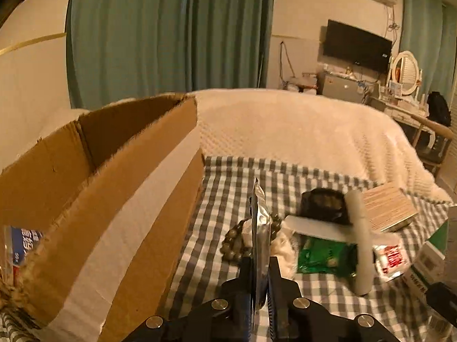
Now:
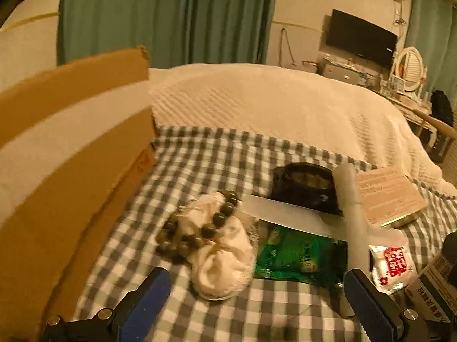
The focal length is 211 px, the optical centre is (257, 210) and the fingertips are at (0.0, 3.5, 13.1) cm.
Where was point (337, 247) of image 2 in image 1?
[350, 248]
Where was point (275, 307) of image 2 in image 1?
[312, 291]
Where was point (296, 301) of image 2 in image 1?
[326, 286]
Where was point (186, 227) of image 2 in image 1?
[249, 241]
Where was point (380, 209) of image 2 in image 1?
[380, 219]
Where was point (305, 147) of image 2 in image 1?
[320, 171]
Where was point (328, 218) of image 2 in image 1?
[343, 228]
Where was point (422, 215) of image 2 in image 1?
[414, 219]
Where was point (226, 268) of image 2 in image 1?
[282, 266]
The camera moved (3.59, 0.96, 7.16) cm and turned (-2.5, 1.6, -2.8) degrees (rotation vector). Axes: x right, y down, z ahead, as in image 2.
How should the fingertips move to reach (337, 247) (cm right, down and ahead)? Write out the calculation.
In image 1: (350, 248)
Lens distortion: small
With the camera's turn undone = (350, 248) rotated by (2.5, -1.6, 2.8) degrees = (341, 242)
Parallax in y = 242 − 247 = -5 px, too small to triangulate
Estimated depth ≈ 16.0 cm
Right of the camera ≈ 6.5 cm
Down from the camera ≈ 3.1 cm
From the fingertips = (right, down, depth) − fingertips = (6.5, 3.1, 16.0) − (0.0, 3.5, 13.1) = (6.5, -0.4, 2.9) cm
Between the fingers? no
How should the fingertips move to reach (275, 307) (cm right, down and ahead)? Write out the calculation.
In image 1: (312, 291)
Lens distortion: too large to triangulate
Estimated depth ≈ 14.1 cm
Right of the camera ≈ 1.3 cm
Down from the camera ≈ 7.1 cm
From the fingertips = (right, down, depth) − fingertips = (1.3, 7.1, 14.1) − (0.0, 3.5, 13.1) = (1.3, 3.6, 1.0) cm
Between the fingers? no
